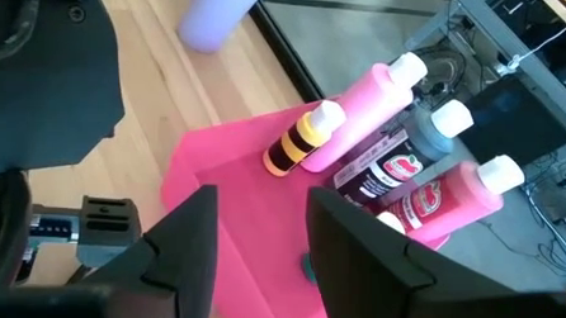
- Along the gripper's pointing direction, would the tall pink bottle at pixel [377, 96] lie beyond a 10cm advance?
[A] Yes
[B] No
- A
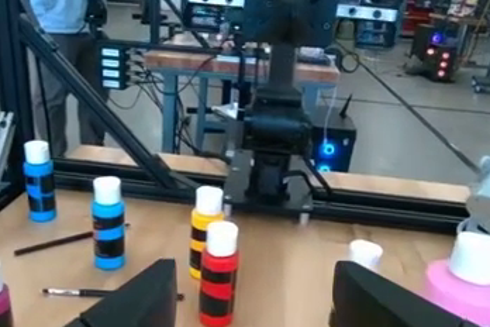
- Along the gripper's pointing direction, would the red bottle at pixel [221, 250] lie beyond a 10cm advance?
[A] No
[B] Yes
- B
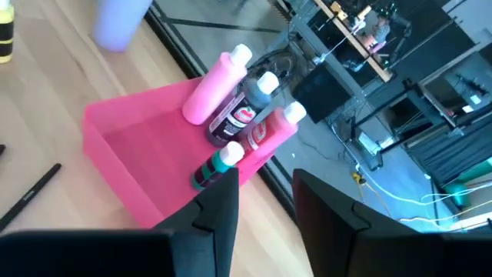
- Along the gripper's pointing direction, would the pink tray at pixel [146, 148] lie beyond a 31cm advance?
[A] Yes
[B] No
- B
